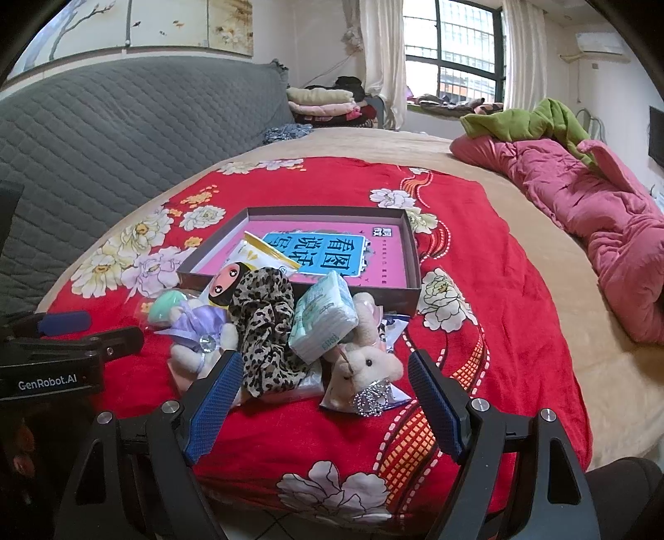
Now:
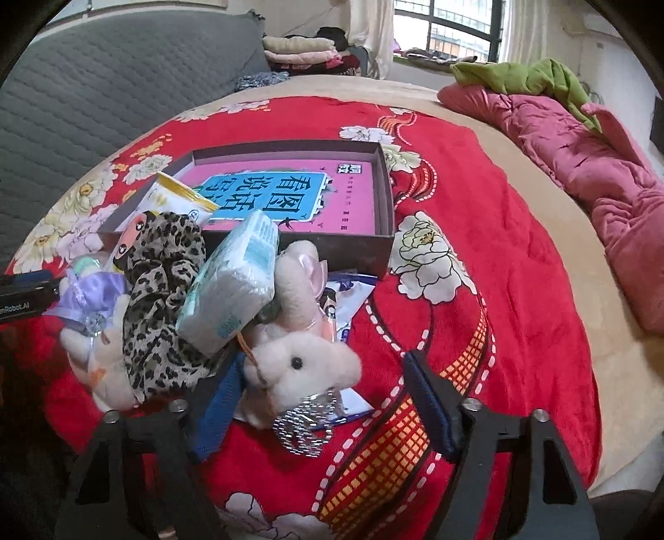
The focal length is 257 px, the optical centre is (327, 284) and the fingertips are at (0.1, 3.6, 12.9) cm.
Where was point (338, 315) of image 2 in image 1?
[386, 340]
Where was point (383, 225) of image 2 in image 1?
[412, 280]
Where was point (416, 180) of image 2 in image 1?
[434, 241]
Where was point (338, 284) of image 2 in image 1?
[386, 321]
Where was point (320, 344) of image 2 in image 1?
[381, 353]
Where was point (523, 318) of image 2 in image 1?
[514, 341]
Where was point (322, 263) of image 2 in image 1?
[379, 307]
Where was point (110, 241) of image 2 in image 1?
[188, 280]
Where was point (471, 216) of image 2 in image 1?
[476, 269]
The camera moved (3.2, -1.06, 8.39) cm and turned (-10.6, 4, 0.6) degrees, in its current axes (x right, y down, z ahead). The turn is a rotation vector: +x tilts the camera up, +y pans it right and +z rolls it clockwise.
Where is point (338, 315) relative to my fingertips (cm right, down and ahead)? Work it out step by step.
Same point in image 1: (386, 340)
Lens distortion: too large to triangulate
Depth ≈ 16.1 cm
Right of the camera = (x - centre x) * depth / focal length = (338 - 327) * 16.1 / 257 = 0.7 cm
Down from the camera = (y - centre y) * depth / focal length = (315 - 284) * 16.1 / 257 = 1.9 cm
From the fingertips = (right, down, depth) - fingertips = (0.7, 1.9, 16.1) - (0.1, 3.6, 12.9) = (0.6, -1.7, 3.2) cm
Between the fingers? no
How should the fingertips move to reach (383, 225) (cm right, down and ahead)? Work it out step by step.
Same point in image 1: (412, 280)
Lens distortion: too large to triangulate
Depth ≈ 19.6 cm
Right of the camera ≈ 4.4 cm
Down from the camera ≈ -4.7 cm
From the fingertips = (right, down, depth) - fingertips = (4.4, -4.7, 19.6) - (0.1, 3.6, 12.9) = (4.3, -8.3, 6.7) cm
Between the fingers? no
